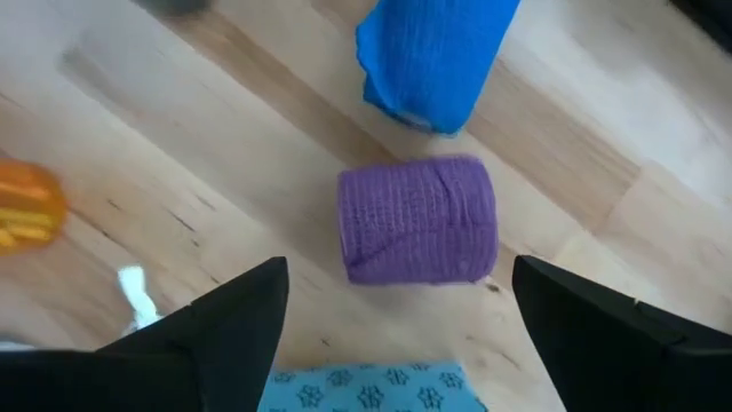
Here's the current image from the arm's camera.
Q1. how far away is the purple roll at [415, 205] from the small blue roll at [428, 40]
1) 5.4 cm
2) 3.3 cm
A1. 1

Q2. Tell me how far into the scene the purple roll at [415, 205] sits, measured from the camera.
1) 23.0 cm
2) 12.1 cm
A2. 2

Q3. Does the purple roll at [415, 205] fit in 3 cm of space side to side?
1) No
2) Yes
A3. 1

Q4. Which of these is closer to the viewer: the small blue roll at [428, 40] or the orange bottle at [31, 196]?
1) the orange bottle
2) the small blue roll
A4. 2

